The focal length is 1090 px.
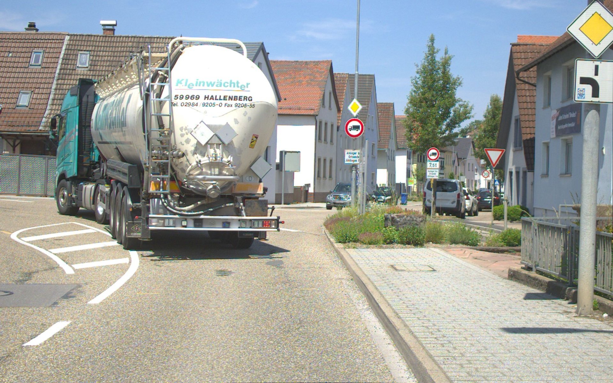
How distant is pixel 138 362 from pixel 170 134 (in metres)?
9.86

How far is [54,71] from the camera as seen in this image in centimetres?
5597

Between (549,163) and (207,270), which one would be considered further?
(549,163)

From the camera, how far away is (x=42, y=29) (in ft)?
189

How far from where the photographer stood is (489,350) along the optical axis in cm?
879

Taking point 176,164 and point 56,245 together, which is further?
point 56,245

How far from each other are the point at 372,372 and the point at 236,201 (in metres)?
11.0

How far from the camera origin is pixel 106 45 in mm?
57087

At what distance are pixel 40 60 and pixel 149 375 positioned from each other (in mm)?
50200

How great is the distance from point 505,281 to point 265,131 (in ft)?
18.8

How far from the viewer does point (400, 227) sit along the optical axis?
22.4 metres

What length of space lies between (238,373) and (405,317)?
2793 millimetres

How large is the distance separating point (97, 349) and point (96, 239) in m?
14.1

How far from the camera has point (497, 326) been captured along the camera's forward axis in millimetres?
10125

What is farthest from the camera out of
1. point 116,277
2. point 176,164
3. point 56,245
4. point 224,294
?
point 56,245

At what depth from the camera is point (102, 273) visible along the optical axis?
652 inches

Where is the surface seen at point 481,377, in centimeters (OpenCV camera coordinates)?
(123, 131, 760)

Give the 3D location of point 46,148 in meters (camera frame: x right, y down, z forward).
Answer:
(-12.73, -1.90, 53.95)

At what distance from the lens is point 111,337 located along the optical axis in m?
10.3

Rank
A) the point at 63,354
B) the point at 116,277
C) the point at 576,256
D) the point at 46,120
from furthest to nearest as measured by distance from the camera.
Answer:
the point at 46,120
the point at 116,277
the point at 576,256
the point at 63,354

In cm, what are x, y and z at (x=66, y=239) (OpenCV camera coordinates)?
(-507, 110, 2331)

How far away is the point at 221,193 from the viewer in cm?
1841

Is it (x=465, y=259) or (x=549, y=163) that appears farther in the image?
(x=549, y=163)
